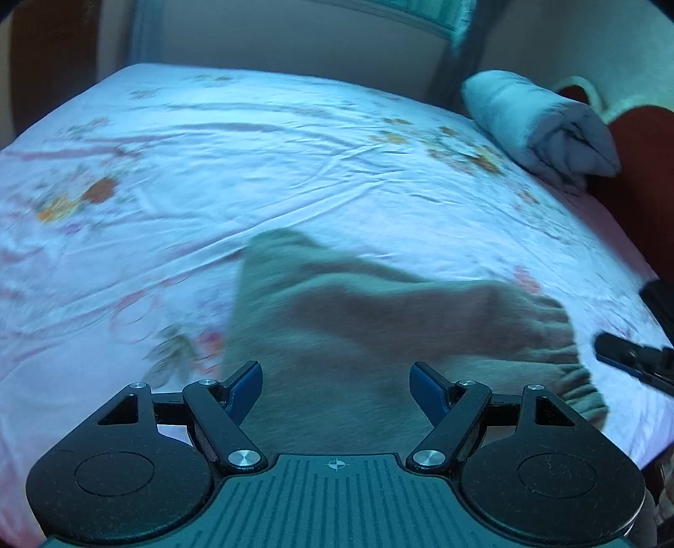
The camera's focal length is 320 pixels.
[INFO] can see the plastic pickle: No
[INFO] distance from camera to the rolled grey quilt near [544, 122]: 684 mm
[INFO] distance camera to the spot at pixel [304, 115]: 616 mm
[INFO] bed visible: Yes
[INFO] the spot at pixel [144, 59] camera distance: 1004 mm
